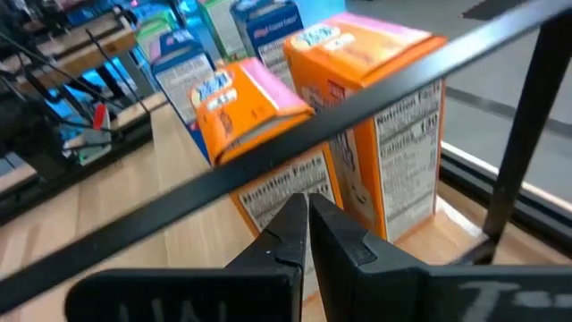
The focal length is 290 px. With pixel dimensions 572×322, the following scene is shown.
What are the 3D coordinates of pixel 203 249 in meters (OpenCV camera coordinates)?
(-0.065, 0.072, 0.234)

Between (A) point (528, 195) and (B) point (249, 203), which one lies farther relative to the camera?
(A) point (528, 195)

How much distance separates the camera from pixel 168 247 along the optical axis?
24.7cm

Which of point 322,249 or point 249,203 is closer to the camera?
point 322,249

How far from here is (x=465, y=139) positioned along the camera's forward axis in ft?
4.507

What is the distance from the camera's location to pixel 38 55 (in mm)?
1227

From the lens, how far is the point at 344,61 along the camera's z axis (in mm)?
126

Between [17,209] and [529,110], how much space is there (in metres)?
0.593

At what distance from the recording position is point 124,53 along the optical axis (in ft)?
4.341

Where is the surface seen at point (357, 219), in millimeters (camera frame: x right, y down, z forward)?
(49, 40, 195)

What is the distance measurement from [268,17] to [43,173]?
434 mm

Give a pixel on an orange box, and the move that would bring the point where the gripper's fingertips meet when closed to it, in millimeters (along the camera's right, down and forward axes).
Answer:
(286,182), offset (-10, -9, 9)

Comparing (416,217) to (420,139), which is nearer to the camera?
(420,139)

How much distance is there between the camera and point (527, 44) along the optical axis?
174.7 centimetres

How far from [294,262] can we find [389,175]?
0.098m

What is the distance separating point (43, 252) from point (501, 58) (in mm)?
2218

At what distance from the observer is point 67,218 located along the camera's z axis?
39.7 centimetres

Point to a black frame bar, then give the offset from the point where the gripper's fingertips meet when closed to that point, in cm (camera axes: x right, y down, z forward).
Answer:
[358,106], offset (1.0, -3.3, -3.0)

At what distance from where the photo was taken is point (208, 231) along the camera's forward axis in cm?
24.6
